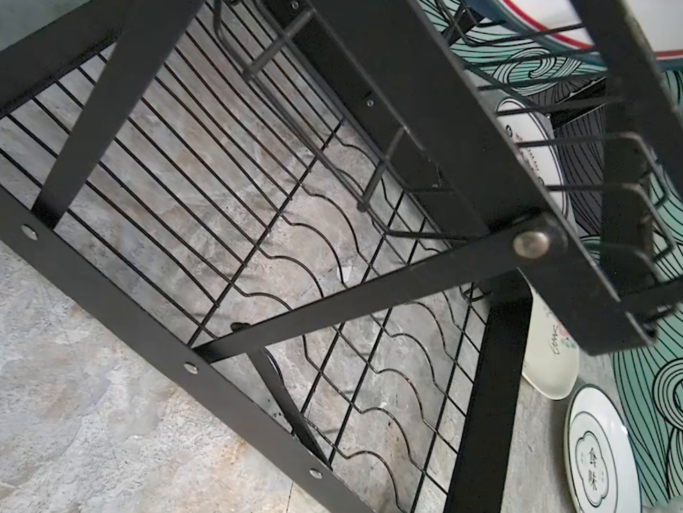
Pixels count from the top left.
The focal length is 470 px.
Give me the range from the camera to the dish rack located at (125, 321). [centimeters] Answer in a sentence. The dish rack located at (125, 321) is at a depth of 23.6cm.
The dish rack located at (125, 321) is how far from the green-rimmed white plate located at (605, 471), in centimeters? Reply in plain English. Straight-line distance, the green-rimmed white plate located at (605, 471) to the dish rack located at (125, 321): 66.6cm.
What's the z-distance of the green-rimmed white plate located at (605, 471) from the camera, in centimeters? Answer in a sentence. The camera sees the green-rimmed white plate located at (605, 471) at a depth of 63.5cm.
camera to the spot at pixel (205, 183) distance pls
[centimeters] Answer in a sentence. The spot at pixel (205, 183) has a depth from the camera of 33.8cm.
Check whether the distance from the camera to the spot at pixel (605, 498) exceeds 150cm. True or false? false
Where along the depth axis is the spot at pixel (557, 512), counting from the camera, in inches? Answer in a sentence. The depth of the spot at pixel (557, 512) is 21.0in.
